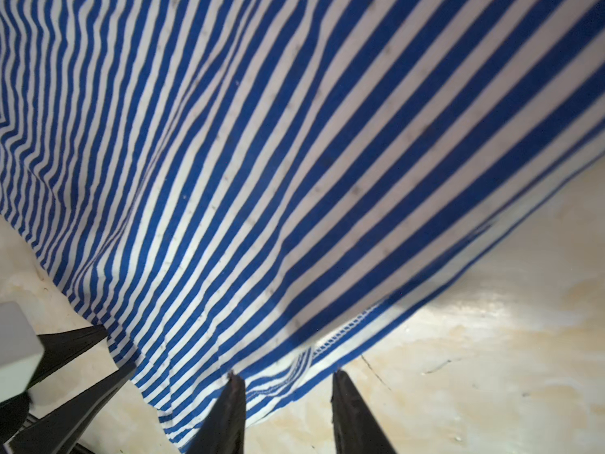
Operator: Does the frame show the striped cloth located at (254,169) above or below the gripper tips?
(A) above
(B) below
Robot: A
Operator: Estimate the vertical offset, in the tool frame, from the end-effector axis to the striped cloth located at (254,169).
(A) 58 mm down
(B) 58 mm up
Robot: B
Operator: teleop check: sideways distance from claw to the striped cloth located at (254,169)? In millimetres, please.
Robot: 17 mm left
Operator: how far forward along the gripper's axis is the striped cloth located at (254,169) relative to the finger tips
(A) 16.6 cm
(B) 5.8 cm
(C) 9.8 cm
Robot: B
